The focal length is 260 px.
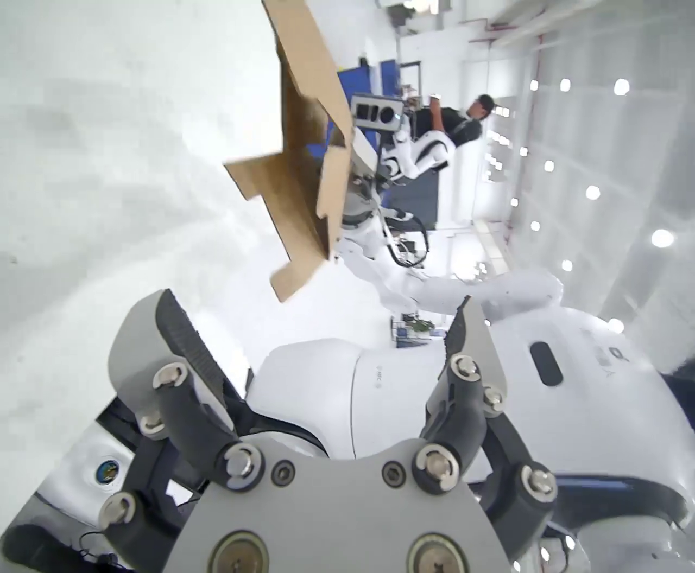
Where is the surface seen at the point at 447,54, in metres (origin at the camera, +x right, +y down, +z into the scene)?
(2.482, -5.481, 5.596)

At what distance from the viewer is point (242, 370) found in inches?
37.53

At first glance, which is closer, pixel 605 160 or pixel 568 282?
pixel 605 160

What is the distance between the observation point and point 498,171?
22.157 ft

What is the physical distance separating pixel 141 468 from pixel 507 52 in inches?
341.76

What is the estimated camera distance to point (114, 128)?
24.8 centimetres

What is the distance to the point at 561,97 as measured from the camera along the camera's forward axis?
204.27 inches

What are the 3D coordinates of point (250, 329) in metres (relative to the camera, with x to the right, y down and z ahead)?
(-0.537, 0.216, 1.569)

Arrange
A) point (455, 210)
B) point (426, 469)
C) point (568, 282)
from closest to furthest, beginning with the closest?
point (426, 469)
point (568, 282)
point (455, 210)

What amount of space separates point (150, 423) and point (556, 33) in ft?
29.73

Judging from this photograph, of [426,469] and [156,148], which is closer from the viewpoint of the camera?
[426,469]

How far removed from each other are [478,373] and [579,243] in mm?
7053

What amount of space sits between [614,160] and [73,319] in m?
6.90

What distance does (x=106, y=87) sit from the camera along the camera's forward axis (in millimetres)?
235

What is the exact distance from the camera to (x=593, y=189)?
4.67 m

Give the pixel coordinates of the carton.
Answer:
[304,179]

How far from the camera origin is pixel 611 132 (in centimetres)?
415.1

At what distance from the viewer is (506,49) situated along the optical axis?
5.41 metres
